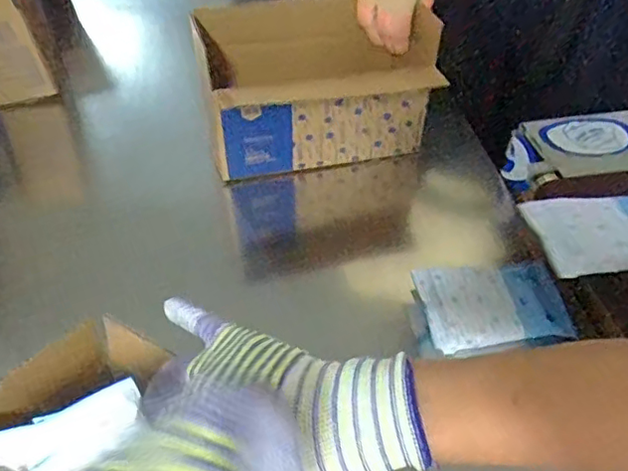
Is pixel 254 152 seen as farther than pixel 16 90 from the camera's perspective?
No

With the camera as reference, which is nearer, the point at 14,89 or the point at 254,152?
the point at 254,152

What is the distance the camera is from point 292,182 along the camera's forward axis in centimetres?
72.0

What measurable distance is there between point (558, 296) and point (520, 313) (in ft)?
0.164

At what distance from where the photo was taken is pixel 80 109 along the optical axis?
0.879 m

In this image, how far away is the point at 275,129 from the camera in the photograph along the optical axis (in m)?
0.661

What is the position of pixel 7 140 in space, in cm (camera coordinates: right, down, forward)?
(-42.8, -13.3, 83.0)

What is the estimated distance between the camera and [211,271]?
103.8 centimetres

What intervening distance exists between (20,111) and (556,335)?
72.8cm

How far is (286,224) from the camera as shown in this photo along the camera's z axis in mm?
764

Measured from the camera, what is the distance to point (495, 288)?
0.553 metres

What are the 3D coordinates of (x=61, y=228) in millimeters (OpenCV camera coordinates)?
(-388, -11, 912)

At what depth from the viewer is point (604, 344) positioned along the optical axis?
0.292 meters

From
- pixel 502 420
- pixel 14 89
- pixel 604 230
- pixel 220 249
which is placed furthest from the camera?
pixel 220 249

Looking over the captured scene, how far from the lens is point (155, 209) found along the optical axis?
0.975 metres

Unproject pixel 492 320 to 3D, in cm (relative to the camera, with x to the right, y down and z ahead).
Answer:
(15.9, 7.6, 53.5)

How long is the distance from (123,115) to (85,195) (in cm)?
13.5

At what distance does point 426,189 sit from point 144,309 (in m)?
0.509

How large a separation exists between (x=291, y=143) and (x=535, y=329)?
327 mm

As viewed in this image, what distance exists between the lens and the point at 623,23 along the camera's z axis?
0.749m

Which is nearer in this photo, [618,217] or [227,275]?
[618,217]

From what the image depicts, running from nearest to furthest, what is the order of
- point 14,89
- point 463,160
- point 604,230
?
1. point 604,230
2. point 14,89
3. point 463,160

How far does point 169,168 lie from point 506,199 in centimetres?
53.4
